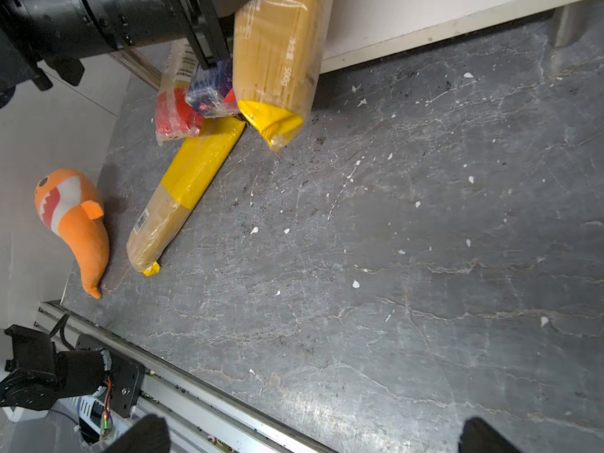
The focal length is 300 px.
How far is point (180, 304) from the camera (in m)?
0.440
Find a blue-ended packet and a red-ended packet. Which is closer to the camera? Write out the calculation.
Blue-ended packet: pixel (211, 90), depth ≈ 32.9 cm
Red-ended packet: pixel (175, 115), depth ≈ 37.7 cm
Comparison: 32.9 < 37.7
Closer to the camera: blue-ended packet
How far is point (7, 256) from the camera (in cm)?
61.6
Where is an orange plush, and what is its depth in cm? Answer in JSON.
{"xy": [71, 214], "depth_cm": 52.8}
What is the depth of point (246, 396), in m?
0.351
